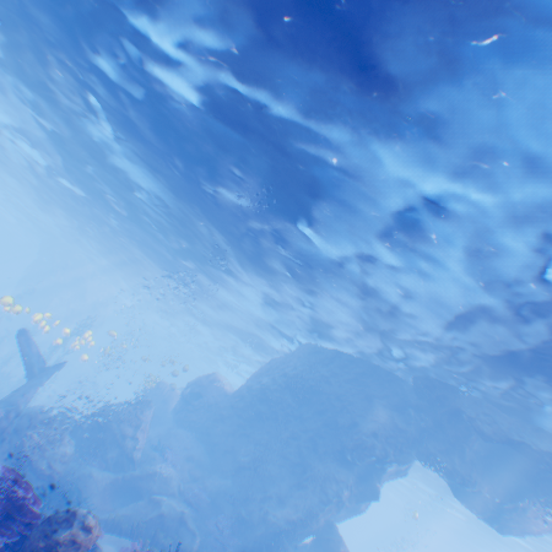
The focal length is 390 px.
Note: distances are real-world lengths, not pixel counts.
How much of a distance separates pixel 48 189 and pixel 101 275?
21.6 meters

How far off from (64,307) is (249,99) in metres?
44.9

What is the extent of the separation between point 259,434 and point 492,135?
19262mm

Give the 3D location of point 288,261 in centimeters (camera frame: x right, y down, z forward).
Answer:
(58, -66, 1693)

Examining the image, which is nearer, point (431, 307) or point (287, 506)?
point (431, 307)

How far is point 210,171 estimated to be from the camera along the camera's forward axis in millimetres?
14477

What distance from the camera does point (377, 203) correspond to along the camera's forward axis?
1069 centimetres

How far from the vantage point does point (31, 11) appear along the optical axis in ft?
41.6

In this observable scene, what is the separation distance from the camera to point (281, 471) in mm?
20517

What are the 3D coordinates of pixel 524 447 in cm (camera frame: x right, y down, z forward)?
(968, 660, 1558)

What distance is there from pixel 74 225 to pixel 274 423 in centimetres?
2705

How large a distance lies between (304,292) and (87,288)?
38.7 meters

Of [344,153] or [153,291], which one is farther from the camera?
[153,291]

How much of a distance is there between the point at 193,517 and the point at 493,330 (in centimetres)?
1528

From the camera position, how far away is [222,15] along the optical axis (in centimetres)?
851

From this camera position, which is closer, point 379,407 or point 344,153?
point 344,153

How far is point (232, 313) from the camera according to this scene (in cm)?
2952

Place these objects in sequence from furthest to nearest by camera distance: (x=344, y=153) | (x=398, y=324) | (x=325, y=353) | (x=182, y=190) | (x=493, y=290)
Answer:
1. (x=325, y=353)
2. (x=182, y=190)
3. (x=398, y=324)
4. (x=493, y=290)
5. (x=344, y=153)

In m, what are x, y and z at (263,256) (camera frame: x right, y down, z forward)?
(-0.57, -0.93, 18.06)

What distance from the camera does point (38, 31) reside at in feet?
44.0

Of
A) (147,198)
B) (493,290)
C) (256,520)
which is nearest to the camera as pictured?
(493,290)

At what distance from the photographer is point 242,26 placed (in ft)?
27.8

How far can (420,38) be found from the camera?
6578 mm
